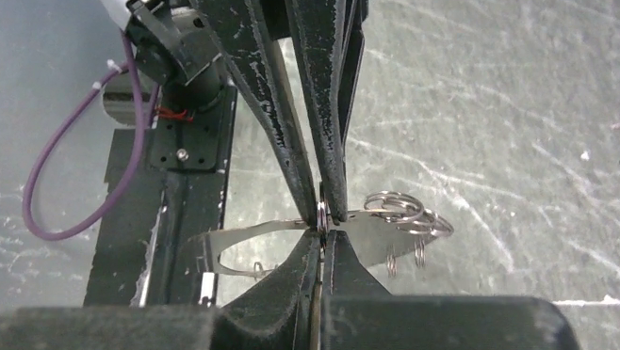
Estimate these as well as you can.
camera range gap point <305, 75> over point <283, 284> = 2.2 cm
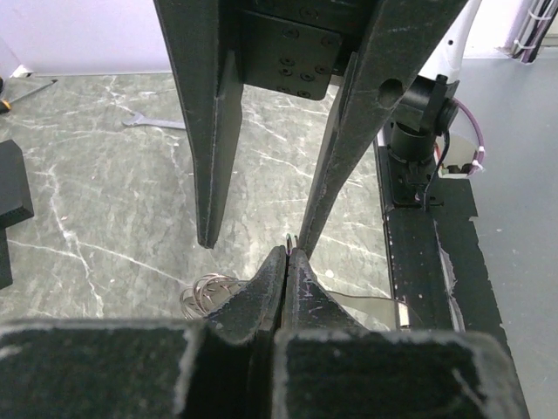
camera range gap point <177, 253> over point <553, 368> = 13.1 cm
